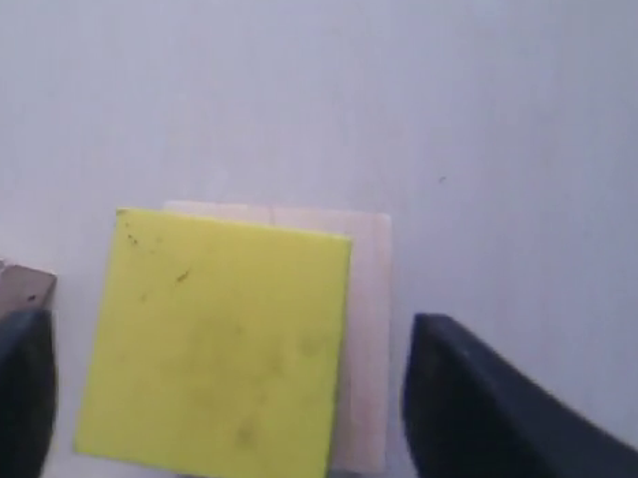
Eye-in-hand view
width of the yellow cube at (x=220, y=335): 5.7 cm
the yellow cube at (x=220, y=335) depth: 15.8 cm
